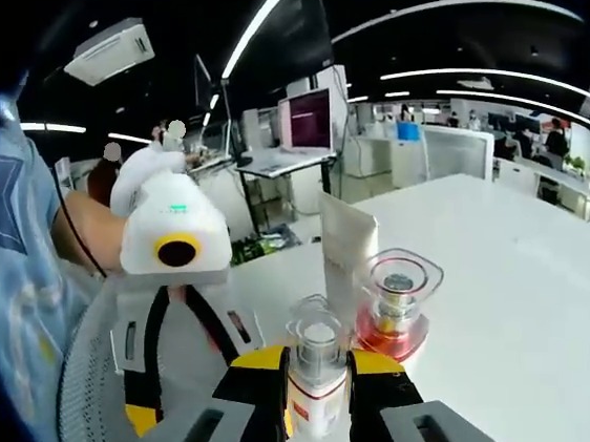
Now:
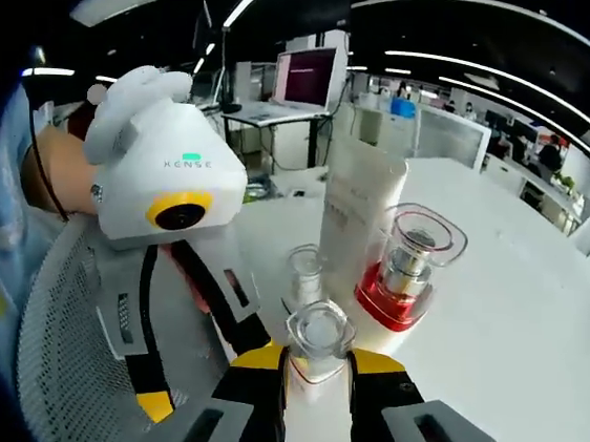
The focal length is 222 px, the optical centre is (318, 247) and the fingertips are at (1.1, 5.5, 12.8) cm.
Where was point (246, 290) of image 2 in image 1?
[248, 329]
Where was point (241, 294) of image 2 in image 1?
[244, 333]
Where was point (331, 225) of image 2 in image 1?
[331, 275]
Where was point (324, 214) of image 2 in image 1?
[325, 266]
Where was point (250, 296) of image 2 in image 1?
[252, 334]
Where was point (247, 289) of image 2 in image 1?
[249, 328]
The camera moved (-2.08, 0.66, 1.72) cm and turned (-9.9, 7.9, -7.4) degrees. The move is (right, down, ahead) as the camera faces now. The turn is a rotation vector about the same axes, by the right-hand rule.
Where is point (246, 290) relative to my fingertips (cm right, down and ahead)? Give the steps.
Match in image 1: (248, 329)
Lens distortion: too large to triangulate
Estimated depth ≈ 13.8 cm
Right of the camera ≈ -4.7 cm
Down from the camera ≈ 2.8 cm
Offset = (right, down, depth) - fingertips = (-4.7, 2.8, 13.8) - (1.1, 5.5, 12.8) = (-5.8, -2.7, 1.0) cm
Between the fingers? no
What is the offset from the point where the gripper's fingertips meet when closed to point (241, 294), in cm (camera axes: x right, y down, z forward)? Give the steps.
Match in image 1: (244, 333)
Lens distortion: too large to triangulate
Estimated depth ≈ 13.5 cm
Right of the camera ≈ -4.9 cm
Down from the camera ≈ 3.1 cm
Offset = (right, down, depth) - fingertips = (-4.9, 3.1, 13.5) - (1.1, 5.5, 12.8) = (-6.0, -2.4, 0.7) cm
Between the fingers? no
